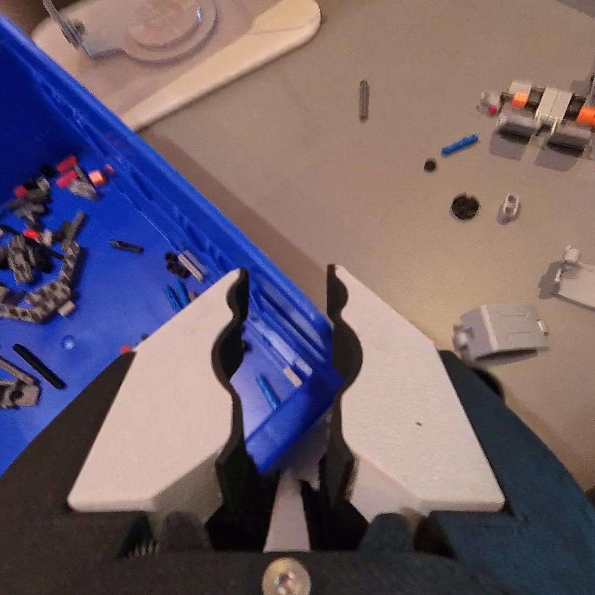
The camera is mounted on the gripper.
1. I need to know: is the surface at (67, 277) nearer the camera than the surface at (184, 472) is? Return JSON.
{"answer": false}
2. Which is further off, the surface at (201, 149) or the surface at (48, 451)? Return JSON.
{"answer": "surface at (201, 149)"}
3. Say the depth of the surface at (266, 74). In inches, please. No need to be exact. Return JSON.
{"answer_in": 12}
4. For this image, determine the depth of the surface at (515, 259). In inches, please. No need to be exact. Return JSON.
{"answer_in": 9}
